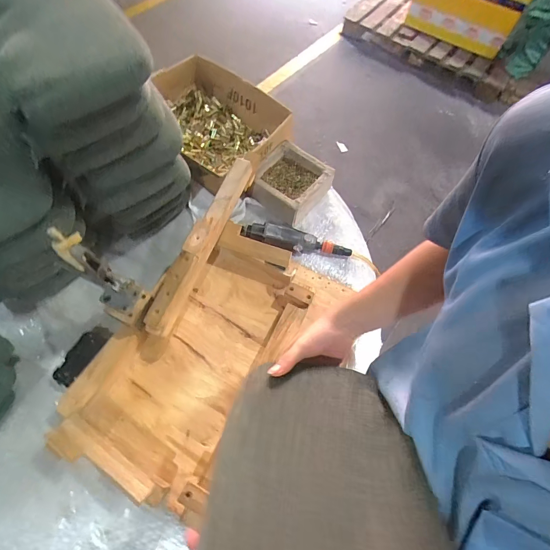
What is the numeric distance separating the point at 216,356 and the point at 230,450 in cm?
33.5

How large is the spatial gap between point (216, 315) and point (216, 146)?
53.5 centimetres

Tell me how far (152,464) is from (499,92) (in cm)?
229.3

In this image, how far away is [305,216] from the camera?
33.93 inches

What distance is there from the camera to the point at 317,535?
0.330 m

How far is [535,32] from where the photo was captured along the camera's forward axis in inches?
64.79

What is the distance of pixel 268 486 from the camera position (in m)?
0.360

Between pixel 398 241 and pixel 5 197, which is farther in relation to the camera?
pixel 398 241

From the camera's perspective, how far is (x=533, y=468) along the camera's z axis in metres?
0.202

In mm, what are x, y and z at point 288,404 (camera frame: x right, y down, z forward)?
(17, 162, 428)

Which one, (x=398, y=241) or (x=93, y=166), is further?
(x=398, y=241)

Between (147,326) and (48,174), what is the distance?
0.311 m

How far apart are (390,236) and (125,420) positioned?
4.824ft

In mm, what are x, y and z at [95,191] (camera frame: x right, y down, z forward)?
(-342, -160, 653)

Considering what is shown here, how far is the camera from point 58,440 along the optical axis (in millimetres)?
556

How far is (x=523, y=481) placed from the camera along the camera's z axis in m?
0.209

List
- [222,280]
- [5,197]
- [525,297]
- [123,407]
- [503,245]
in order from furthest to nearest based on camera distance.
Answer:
[222,280]
[123,407]
[5,197]
[503,245]
[525,297]

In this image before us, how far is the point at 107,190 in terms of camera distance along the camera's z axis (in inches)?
25.97

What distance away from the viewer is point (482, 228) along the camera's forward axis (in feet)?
0.852

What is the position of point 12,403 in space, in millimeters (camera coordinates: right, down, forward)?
(-494, 241, 645)

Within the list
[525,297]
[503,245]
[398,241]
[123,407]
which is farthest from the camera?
[398,241]

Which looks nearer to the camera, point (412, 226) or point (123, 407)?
point (123, 407)

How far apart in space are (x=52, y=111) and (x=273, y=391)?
20.55 inches
